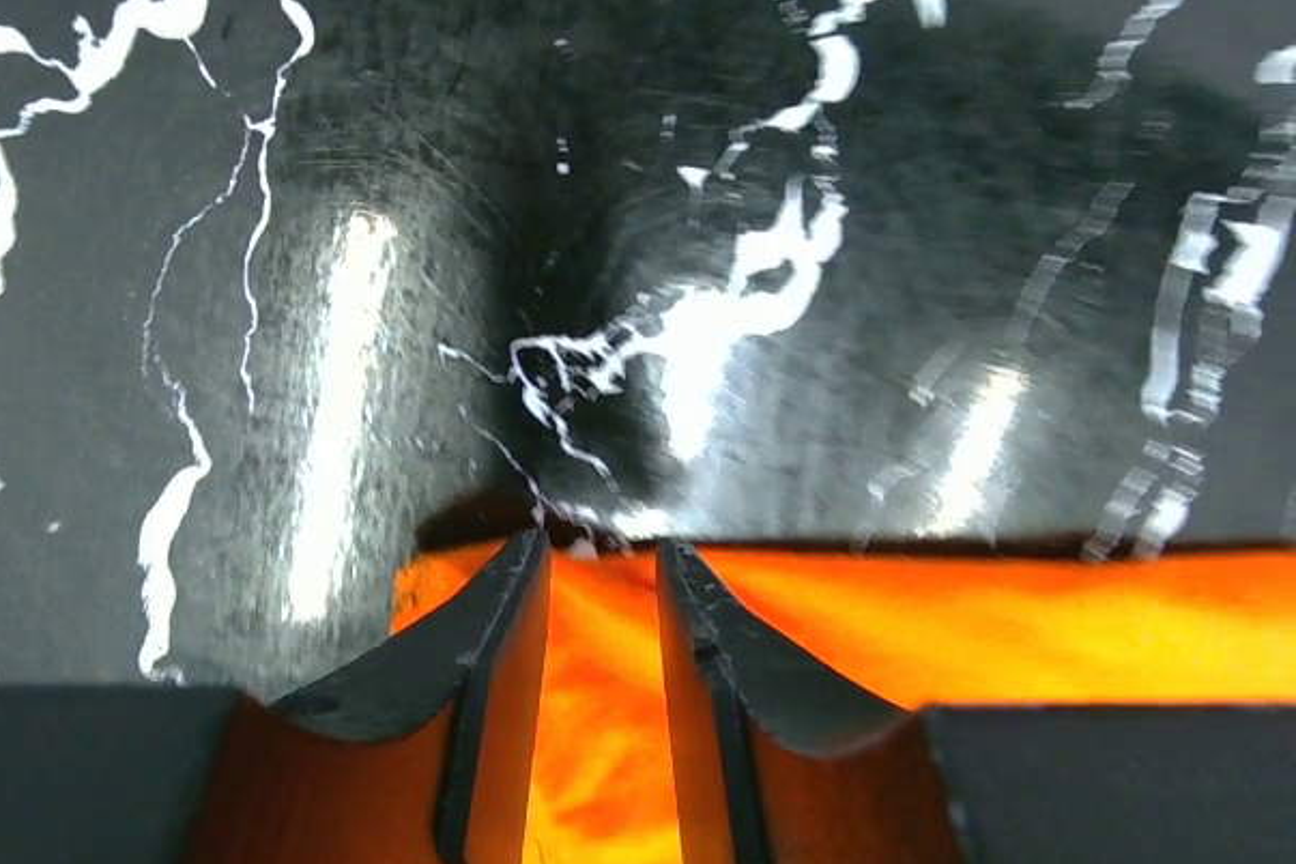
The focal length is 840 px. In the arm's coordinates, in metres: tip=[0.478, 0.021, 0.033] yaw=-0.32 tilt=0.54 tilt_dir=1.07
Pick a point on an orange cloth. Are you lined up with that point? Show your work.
Orange cloth: at (1189, 628)
Where the gripper would land: (592, 518)
Error right in the image ≈ 0.129 m
Error up in the image ≈ -0.027 m
Image right, in the arm's axes = (cos(yaw), sin(yaw)) = (cos(-0.32), sin(-0.32)) = (0.949, -0.315)
Image up, in the arm's axes = (-sin(yaw), cos(yaw)) = (0.315, 0.949)
Move = error right × image right + error up × image up = 0.129 × (0.949, -0.315) + (-0.027) × (0.315, 0.949) = (0.114, -0.066) m
Goal = tip + move = (0.478, 0.021) + (0.114, -0.066) = (0.592, -0.045) m
Distance to move = √(0.114² + (-0.066)²) = 0.132 m
Lined up (within 0.02 m)? 0.132 ≥ 0.02, so no
